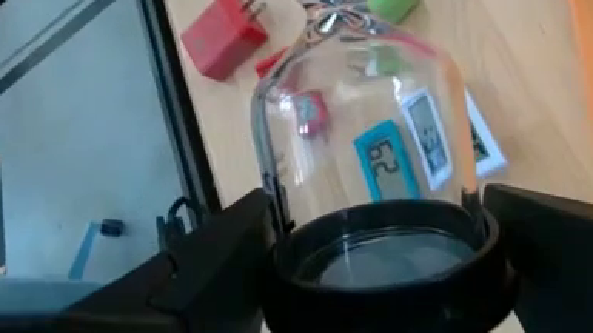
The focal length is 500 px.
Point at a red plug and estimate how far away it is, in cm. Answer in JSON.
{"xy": [225, 34], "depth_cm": 38.1}
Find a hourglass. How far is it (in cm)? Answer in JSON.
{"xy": [390, 282], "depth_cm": 7.6}
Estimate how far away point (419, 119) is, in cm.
8.1
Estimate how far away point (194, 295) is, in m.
0.062
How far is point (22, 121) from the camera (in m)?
1.875
